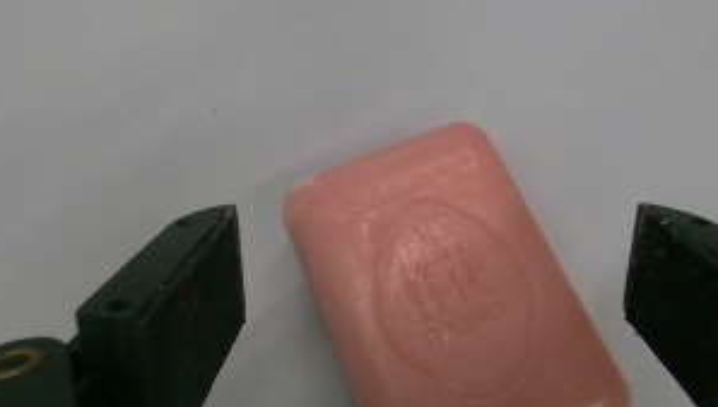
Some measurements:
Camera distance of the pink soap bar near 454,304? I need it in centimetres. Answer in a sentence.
Measured from the camera, the pink soap bar near 454,304 is 10.9 cm away.
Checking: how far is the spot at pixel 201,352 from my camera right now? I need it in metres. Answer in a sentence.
The range from the camera to the spot at pixel 201,352 is 0.081 m.
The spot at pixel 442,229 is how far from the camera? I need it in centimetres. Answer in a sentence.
The spot at pixel 442,229 sits 11.4 cm from the camera.
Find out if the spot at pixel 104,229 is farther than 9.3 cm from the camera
yep
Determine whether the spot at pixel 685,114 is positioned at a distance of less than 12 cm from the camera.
nope
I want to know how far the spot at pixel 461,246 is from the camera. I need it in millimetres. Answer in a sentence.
The estimated depth of the spot at pixel 461,246 from the camera is 113 mm.
